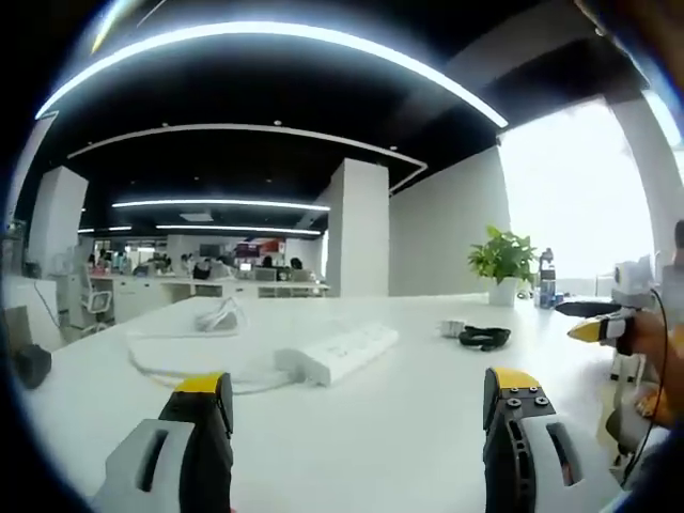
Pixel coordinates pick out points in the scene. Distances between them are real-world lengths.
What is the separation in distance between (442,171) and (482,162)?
2.352 ft

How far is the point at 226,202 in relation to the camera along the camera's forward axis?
14.320 feet

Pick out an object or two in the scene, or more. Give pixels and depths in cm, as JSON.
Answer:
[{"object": "white charger", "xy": [452, 328], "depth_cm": 40.8}, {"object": "white desk", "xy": [407, 429], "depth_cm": 14.3}, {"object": "potted green plant", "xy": [502, 267], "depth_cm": 83.5}, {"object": "white power strip", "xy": [339, 353], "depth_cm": 26.2}]

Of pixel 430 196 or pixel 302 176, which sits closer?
pixel 430 196

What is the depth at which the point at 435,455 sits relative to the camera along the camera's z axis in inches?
4.19

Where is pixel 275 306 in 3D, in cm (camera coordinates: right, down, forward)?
(-27.8, 13.3, 77.7)

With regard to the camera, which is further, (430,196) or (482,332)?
(430,196)

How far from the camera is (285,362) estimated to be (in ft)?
0.842

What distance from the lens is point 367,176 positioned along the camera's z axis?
3.320 meters

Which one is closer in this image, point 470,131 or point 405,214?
point 470,131

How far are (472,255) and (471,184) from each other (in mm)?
2005

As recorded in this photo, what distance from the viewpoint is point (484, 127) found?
2040 millimetres

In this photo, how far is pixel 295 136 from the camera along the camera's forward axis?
2703 millimetres

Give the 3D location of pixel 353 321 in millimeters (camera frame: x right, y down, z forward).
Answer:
(2, 136, 582)

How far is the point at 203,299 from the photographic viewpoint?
782 millimetres

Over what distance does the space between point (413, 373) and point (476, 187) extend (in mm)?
2915

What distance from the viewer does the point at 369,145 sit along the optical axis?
9.171 ft

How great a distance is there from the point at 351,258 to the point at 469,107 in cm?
256.4
